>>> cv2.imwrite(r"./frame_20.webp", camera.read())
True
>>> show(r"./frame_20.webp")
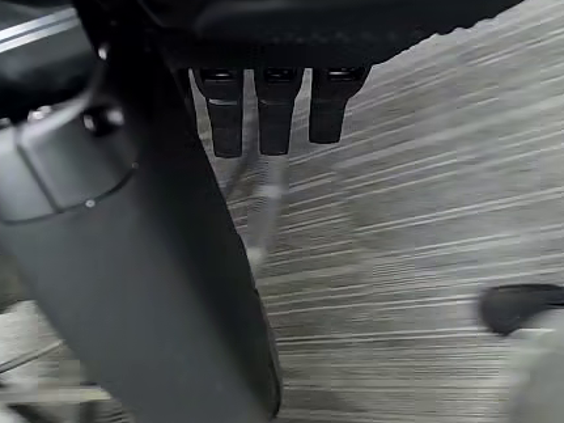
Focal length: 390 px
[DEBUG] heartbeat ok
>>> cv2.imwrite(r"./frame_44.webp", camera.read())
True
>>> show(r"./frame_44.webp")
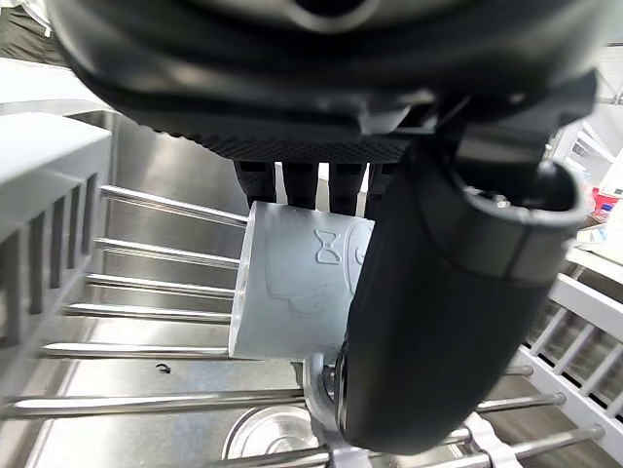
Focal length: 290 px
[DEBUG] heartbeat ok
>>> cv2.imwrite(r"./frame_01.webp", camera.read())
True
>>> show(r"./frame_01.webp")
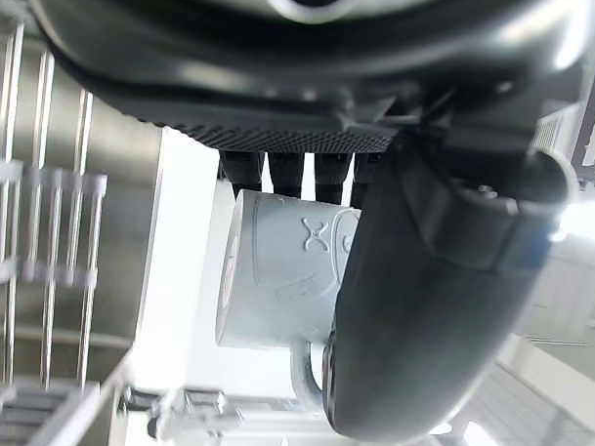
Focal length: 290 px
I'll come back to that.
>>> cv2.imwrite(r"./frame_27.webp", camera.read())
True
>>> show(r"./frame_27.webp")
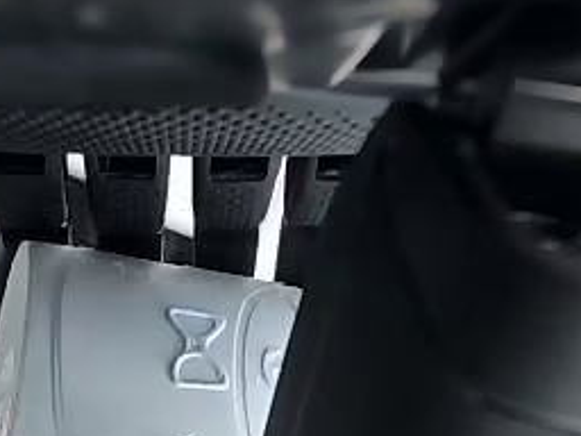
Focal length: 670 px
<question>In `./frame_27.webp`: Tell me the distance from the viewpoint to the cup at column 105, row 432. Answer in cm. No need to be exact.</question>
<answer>about 10cm</answer>
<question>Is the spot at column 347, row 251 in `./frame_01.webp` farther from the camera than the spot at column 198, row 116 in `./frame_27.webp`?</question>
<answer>yes</answer>
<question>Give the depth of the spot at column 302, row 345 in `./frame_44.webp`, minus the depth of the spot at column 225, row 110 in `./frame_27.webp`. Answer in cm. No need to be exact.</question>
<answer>2cm</answer>
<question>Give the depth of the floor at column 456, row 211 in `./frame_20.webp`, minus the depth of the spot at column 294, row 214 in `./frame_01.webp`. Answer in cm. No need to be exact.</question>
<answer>47cm</answer>
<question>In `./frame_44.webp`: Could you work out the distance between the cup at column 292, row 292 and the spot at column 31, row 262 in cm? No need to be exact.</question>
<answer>about 11cm</answer>
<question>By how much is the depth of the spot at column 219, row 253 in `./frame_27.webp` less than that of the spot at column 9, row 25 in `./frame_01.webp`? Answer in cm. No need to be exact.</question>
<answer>5cm</answer>
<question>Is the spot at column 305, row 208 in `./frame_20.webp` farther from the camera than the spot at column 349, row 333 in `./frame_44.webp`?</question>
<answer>yes</answer>
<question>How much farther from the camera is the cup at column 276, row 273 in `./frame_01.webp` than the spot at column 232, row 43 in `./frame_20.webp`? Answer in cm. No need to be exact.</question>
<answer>3cm</answer>
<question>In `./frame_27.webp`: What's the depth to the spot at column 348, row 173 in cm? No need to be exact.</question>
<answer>about 6cm</answer>
